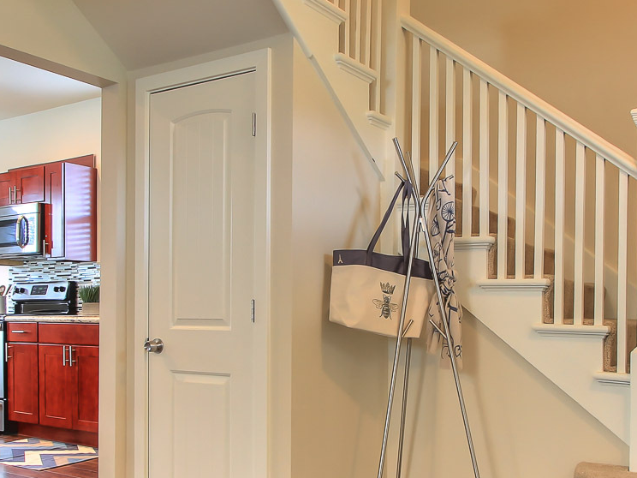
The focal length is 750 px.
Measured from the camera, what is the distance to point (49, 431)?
5797 mm

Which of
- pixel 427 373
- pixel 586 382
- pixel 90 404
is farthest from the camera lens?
pixel 90 404

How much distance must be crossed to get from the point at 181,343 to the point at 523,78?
7.98 ft

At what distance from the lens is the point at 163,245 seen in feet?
11.1

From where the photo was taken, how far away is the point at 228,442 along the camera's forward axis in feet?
10.2

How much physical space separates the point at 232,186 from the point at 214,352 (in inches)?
27.6

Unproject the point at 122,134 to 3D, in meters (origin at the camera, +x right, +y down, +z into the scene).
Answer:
(-0.89, -0.47, 3.56)

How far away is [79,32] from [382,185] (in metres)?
1.46

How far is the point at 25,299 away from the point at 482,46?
4639 millimetres

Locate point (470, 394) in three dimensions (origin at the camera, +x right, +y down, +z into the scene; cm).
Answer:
(69, 71, 332)

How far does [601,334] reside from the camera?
9.48ft

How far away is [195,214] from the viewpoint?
331 centimetres

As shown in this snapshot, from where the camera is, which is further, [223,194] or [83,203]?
[83,203]

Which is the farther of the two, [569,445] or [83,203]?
[83,203]

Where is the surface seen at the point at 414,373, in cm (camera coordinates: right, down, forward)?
(45, 64, 346)

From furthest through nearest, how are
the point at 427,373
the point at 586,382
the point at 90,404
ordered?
1. the point at 90,404
2. the point at 427,373
3. the point at 586,382

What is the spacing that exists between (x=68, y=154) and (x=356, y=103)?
405cm

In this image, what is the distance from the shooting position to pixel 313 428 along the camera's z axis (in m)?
3.03

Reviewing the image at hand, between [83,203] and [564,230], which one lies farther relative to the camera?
[83,203]

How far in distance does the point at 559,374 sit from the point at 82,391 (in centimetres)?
365

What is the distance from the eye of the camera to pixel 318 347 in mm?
3083

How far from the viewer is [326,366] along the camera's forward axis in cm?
313

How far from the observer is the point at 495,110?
161 inches
